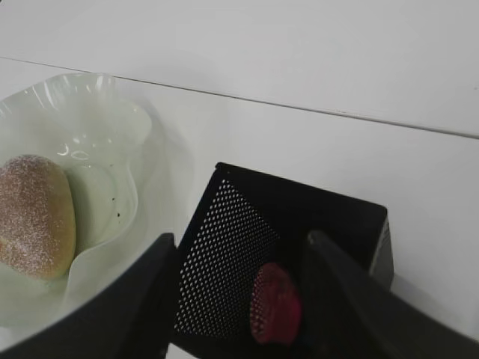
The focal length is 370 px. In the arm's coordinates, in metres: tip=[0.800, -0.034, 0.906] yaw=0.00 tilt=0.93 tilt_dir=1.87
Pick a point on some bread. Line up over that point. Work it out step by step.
Bread: at (34, 213)
Spot straight below the gripper: (307, 287)
Gap right in the picture ≈ -0.184 m
Gap up in the picture ≈ 0.056 m
Picture right, in the arm's axes = (cos(yaw), sin(yaw)) = (cos(0.00), sin(0.00)) = (1.000, 0.000)
Picture up, in the arm's axes = (-sin(yaw), cos(yaw)) = (0.000, 1.000)
Move = gap right × picture right + gap up × picture up = -0.184 × (1.000, 0.000) + 0.056 × (0.000, 1.000) = (-0.184, 0.056) m
New position = tip + move = (0.800, -0.034) + (-0.184, 0.056) = (0.616, 0.022) m
Distance to move = √((-0.184)² + 0.056²) = 0.192 m
Lined up before the move (within 0.02 m)? 0.192 ≥ 0.02, so no
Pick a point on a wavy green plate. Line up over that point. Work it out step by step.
Wavy green plate: at (98, 105)
Spot straight below the gripper: (307, 287)
Gap right in the picture ≈ -0.169 m
Gap up in the picture ≈ 0.164 m
Picture right, in the arm's axes = (cos(yaw), sin(yaw)) = (cos(0.00), sin(0.00)) = (1.000, 0.000)
Picture up, in the arm's axes = (-sin(yaw), cos(yaw)) = (0.000, 1.000)
Move = gap right × picture right + gap up × picture up = -0.169 × (1.000, 0.000) + 0.164 × (0.000, 1.000) = (-0.169, 0.164) m
New position = tip + move = (0.800, -0.034) + (-0.169, 0.164) = (0.631, 0.130) m
Distance to move = √((-0.169)² + 0.164²) = 0.235 m
Lined up before the move (within 0.02 m)? 0.235 ≥ 0.02, so no
